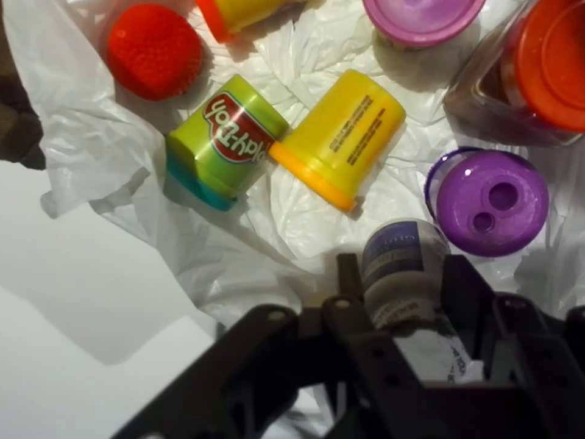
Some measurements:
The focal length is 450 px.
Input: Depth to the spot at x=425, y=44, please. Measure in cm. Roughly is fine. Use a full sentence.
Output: Relative to the camera, the spot at x=425, y=44 sits at a depth of 18 centimetres.
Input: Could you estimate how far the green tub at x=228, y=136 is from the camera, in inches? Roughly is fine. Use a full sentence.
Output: In this image, the depth of the green tub at x=228, y=136 is roughly 8 inches.
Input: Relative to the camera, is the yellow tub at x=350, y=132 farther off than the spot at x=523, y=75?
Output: yes
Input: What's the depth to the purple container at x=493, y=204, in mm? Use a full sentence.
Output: In this image, the depth of the purple container at x=493, y=204 is roughly 181 millimetres.
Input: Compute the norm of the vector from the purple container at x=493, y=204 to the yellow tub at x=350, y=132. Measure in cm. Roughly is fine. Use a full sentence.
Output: The actual distance between the purple container at x=493, y=204 and the yellow tub at x=350, y=132 is close to 7 centimetres.
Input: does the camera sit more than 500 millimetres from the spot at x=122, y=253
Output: no
